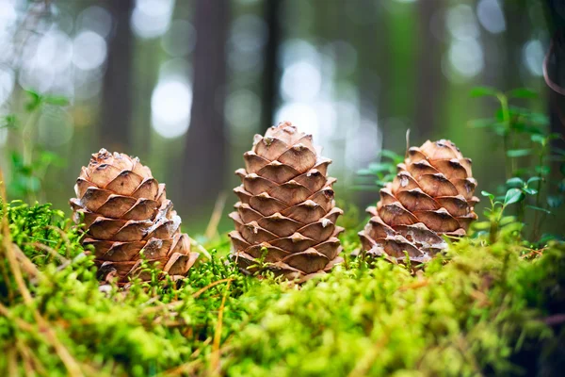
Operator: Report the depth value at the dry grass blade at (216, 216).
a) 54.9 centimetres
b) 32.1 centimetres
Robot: b
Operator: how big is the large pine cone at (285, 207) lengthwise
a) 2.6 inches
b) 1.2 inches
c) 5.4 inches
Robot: a
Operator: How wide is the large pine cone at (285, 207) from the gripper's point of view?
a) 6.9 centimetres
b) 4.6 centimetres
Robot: b
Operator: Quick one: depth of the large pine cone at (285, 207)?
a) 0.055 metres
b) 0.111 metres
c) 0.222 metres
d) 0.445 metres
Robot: c
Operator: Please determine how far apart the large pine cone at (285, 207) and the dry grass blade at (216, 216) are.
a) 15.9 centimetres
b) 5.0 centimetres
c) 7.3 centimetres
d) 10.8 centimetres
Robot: d
